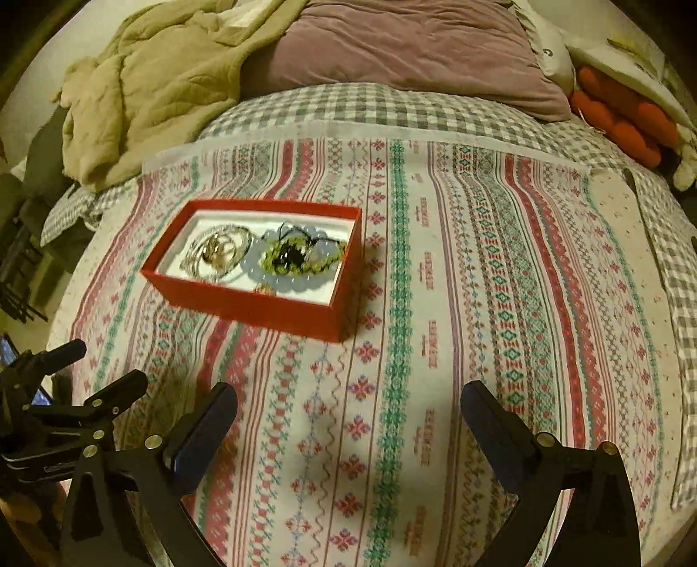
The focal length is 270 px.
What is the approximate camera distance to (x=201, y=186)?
1.129 ft

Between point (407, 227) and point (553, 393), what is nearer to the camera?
point (553, 393)

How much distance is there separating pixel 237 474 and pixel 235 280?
149 millimetres

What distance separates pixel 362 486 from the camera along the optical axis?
153mm

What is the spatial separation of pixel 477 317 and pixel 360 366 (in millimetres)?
104

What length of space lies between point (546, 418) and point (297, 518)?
0.652ft

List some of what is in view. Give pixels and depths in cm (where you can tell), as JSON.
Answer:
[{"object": "checked bedspread", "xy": [370, 105], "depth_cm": 33.7}, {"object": "beige blanket", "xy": [153, 87]}, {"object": "mauve pillow", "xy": [414, 48]}, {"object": "striped patterned cloth", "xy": [436, 305], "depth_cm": 21.5}]

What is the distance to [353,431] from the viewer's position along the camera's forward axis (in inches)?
6.82

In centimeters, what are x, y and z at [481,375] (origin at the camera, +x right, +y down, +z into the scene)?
(9.9, 5.1, 18.0)

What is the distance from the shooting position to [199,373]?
0.197m

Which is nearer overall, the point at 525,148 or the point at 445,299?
the point at 445,299

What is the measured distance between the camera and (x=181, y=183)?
0.352m

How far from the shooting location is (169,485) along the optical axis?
4.7 cm

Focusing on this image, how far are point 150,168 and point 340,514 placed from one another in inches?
22.16

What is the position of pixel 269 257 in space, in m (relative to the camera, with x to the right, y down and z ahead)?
(-0.062, -0.038, 0.199)

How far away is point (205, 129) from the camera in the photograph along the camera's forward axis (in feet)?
1.212

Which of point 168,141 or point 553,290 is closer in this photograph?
point 553,290

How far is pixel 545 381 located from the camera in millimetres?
171
